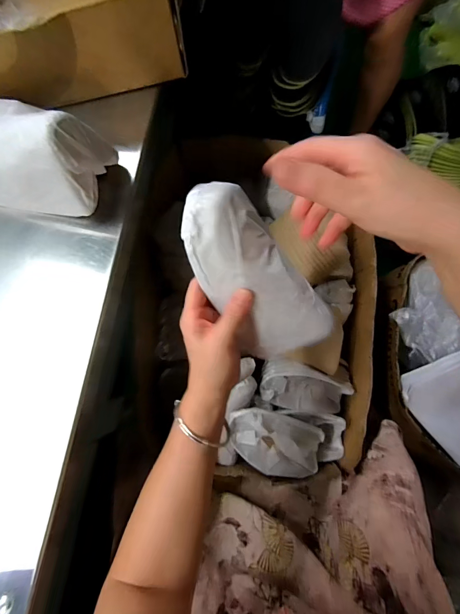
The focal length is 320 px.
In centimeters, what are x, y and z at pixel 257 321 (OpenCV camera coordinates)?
(2.9, 1.5, 33.8)

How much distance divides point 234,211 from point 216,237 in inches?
1.20

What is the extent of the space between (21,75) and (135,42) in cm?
12.9

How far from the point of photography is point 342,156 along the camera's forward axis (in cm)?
21.0

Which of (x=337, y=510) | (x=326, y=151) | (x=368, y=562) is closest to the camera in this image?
(x=326, y=151)

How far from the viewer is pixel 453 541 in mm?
675

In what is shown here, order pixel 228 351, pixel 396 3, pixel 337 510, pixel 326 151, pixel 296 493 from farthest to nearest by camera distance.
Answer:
pixel 396 3
pixel 296 493
pixel 337 510
pixel 228 351
pixel 326 151

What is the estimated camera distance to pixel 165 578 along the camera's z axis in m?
0.293

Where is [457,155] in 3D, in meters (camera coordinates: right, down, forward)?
(0.604, -0.404, 0.860)

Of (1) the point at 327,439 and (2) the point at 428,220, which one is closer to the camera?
(2) the point at 428,220

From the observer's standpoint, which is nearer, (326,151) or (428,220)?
(428,220)

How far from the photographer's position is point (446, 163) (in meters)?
0.875

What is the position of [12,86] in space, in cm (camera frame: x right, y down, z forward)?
(-24.1, -24.4, 35.9)

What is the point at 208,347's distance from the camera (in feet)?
1.033

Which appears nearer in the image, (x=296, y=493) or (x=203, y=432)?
(x=203, y=432)

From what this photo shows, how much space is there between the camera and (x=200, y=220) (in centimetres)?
29.0

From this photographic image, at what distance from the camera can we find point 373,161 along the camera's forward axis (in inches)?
8.03

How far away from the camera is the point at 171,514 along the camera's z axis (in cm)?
31.3

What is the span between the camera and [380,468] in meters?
0.538

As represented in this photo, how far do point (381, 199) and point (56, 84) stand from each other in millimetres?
383

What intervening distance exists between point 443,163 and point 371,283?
1.786 feet

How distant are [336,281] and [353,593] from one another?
487 millimetres

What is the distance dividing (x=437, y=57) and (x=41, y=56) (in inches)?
50.52
